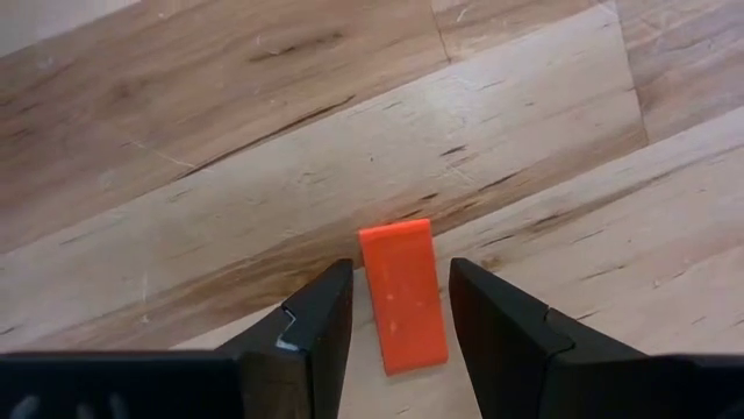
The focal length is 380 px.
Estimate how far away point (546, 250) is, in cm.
12.2
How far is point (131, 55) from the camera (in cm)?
9.9
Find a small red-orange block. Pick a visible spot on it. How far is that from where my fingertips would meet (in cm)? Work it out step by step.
Where the fingertips would meet: at (409, 278), depth: about 11.0 cm
Small red-orange block: at (403, 296), depth: about 11.3 cm
Ahead = object depth - fingertip depth = 11.3 - 11.0 = 0.3 cm
Right of the fingertips: about -0.1 cm
Down from the fingertips: about 0.6 cm
Distance = sqrt(ahead^2 + right^2 + down^2) = sqrt(0.3^2 + (-0.1)^2 + 0.6^2) = 0.7 cm
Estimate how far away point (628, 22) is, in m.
0.109
